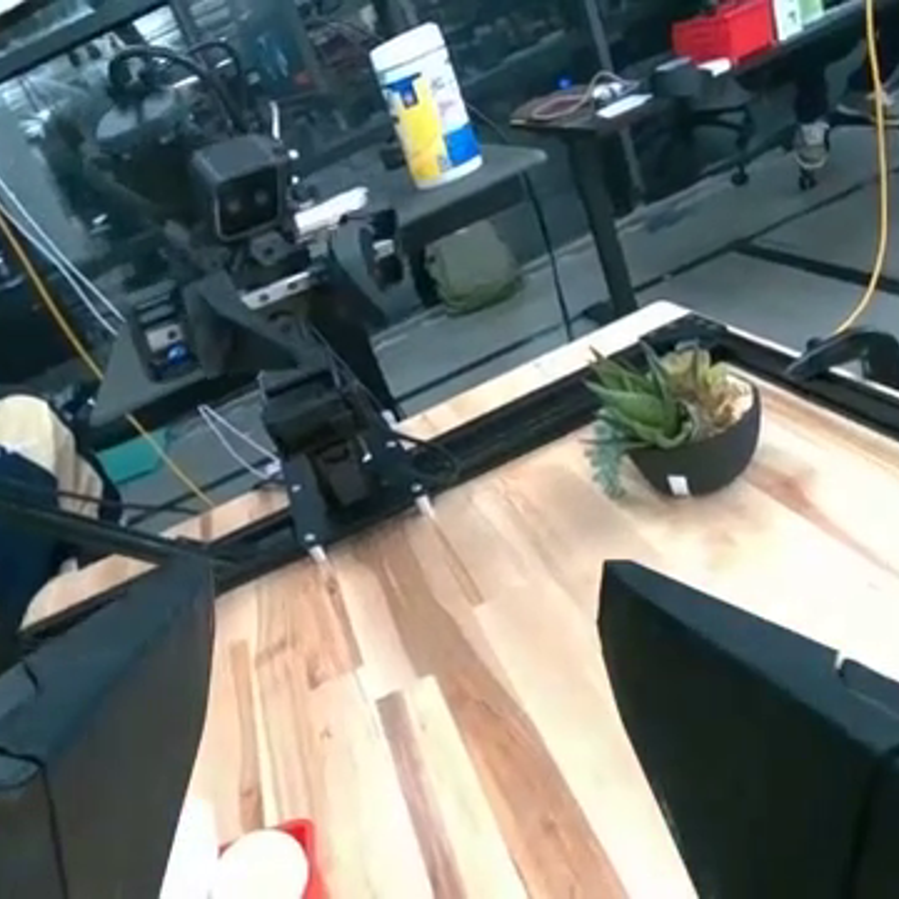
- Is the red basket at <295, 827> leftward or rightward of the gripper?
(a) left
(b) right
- a
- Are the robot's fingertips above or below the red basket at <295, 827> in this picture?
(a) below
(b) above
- b
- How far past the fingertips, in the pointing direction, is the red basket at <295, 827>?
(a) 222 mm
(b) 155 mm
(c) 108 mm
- a
